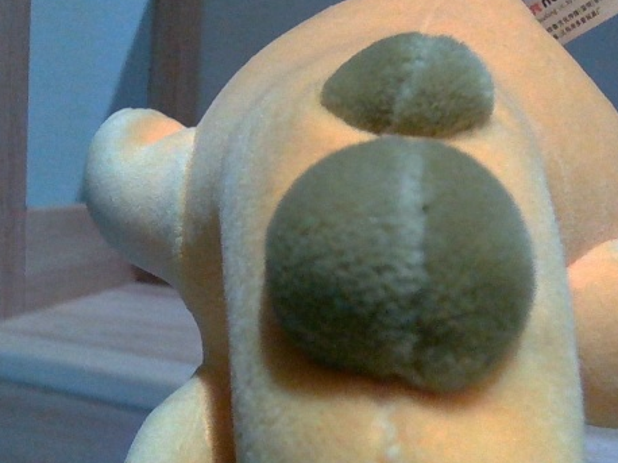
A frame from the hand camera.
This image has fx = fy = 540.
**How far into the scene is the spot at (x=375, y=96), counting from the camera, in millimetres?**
67 millimetres.

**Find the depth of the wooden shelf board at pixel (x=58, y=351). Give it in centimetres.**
30.6 centimetres.

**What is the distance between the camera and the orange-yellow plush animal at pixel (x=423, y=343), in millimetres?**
58 millimetres.

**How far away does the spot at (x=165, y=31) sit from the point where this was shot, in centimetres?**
54.2 centimetres.

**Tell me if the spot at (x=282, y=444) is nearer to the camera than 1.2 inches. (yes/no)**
No.

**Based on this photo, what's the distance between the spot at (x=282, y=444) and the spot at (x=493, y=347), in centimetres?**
2.7 centimetres.

